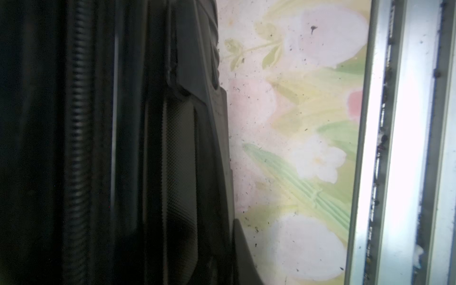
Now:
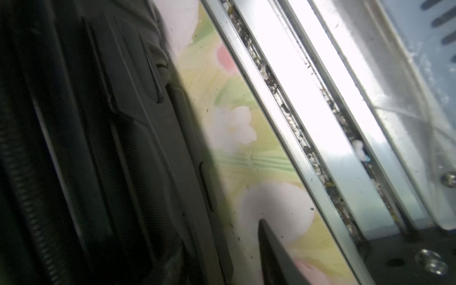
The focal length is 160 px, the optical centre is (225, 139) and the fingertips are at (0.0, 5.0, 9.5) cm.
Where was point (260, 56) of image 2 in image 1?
[383, 123]
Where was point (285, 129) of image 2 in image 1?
[364, 193]
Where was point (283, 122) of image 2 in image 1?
[368, 187]
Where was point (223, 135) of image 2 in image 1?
[306, 158]
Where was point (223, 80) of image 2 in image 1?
[340, 118]
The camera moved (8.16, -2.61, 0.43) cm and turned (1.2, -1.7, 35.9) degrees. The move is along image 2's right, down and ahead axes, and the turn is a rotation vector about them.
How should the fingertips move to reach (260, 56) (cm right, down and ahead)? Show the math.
Same point in image 1: (383, 123)
Lens distortion: small
With the camera's turn undone = (383, 123) rotated by (-1.2, 1.7, -35.9) degrees = (351, 33)
Shift in x = 351 - 260 = 91 px
Pixels from centre = 351 - 225 = 126 px
Depth = (focal length · move right - pixels from centre · move ahead) / shift = (160 · 8.16 - 126 · 0.43) / 91 = (1305.6 - 54.18) / 91 = 1251.42 / 91 = 13.8 cm
Right of the camera ≈ 3.0 cm
Down from the camera ≈ -6.7 cm
From the fingertips = (right, down, depth) - fingertips = (3.0, -6.7, 13.8) - (0.0, 5.0, 9.5) = (3.0, -11.7, 4.3) cm
Between the fingers? no
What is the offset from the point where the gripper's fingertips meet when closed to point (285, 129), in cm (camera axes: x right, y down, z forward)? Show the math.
Same point in image 1: (364, 193)
Lens distortion: small
With the camera's turn undone = (364, 193) rotated by (-1.2, 1.7, -35.9) degrees = (379, 102)
Shift in x = 379 - 285 = 94 px
Pixels from centre = 379 - 225 = 154 px
Depth = (focal length · move right - pixels from centre · move ahead) / shift = (160 · 8.16 - 154 · 0.43) / 94 = (1305.6 - 66.22) / 94 = 1239.38 / 94 = 13.2 cm
Right of the camera = (x - centre x) · depth / focal length = (285 - 225) · 13.2 / 160 = 5.0 cm
Down from the camera = (y - centre y) · depth / focal length = (129 - 139) · 13.2 / 160 = -0.8 cm
From the fingertips = (right, down, depth) - fingertips = (5.0, -0.8, 13.2) - (0.0, 5.0, 9.5) = (5.0, -5.8, 3.7) cm
Between the fingers? no
